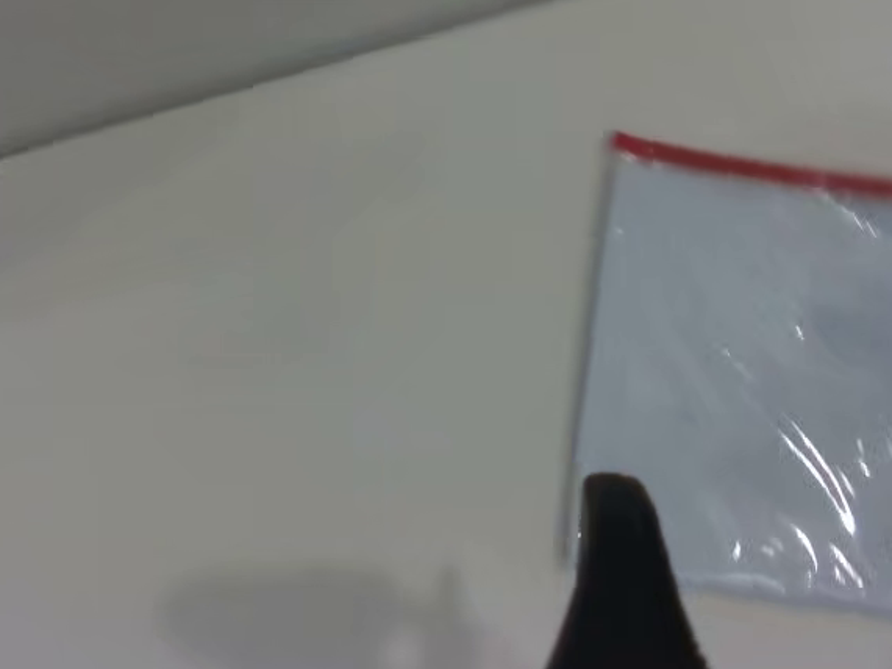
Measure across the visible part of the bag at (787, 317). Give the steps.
True size ≈ 23.3 cm
Opposite edges: (752, 594), (807, 168)
Apparent size = √((807 - 752)² + (594 - 168)²) = 430 px
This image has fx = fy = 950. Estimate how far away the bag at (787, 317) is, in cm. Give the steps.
Distance from the camera = focal length · true size / apparent size = 950 · 23.3 / 430 = 51.5 cm
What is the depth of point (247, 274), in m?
0.486
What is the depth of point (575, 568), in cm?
10.2
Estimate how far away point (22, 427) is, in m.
0.451
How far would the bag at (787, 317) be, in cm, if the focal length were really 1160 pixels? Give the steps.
Distance from the camera = focal length · true size / apparent size = 1160 · 23.3 / 430 = 62.9 cm
